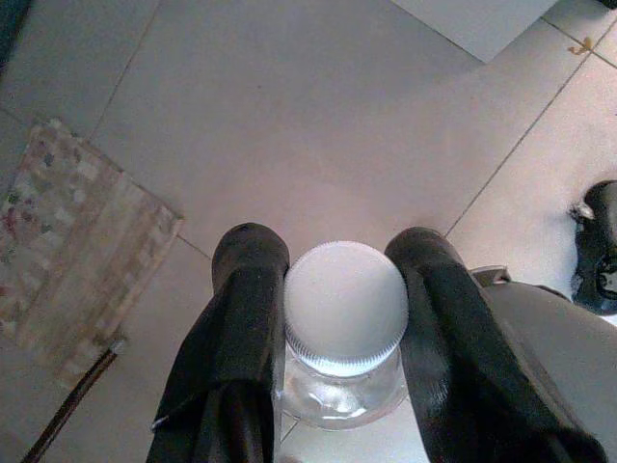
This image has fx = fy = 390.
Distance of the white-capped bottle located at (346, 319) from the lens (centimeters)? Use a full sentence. Along the camera's viewing axis, the white-capped bottle located at (346, 319) is 8.1 cm out.
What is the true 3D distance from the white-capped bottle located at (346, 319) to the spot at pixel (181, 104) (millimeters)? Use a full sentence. The white-capped bottle located at (346, 319) and the spot at pixel (181, 104) sit about 649 mm from each other.
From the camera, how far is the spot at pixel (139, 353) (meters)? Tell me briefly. The depth of the spot at pixel (139, 353) is 0.735 m.
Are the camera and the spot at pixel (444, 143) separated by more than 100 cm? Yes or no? No
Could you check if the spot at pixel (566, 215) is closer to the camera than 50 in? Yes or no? Yes
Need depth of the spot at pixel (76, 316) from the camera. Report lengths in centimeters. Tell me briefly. The spot at pixel (76, 316) sits 74.1 cm from the camera.
